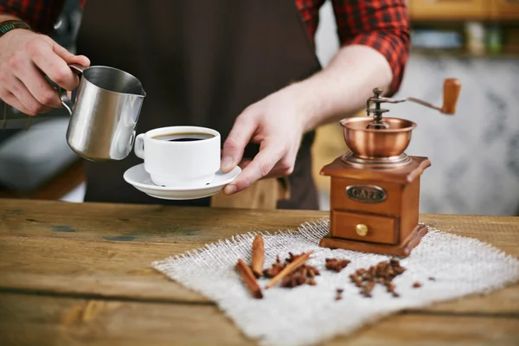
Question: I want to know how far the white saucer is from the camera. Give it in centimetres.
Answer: About 111.0 centimetres

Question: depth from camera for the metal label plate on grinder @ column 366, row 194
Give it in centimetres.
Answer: About 109.0 centimetres

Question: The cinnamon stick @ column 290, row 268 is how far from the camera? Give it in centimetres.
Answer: About 102.2 centimetres

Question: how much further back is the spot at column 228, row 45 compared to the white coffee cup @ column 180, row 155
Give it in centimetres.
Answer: About 33.9 centimetres

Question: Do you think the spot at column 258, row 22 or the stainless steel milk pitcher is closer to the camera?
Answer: The stainless steel milk pitcher

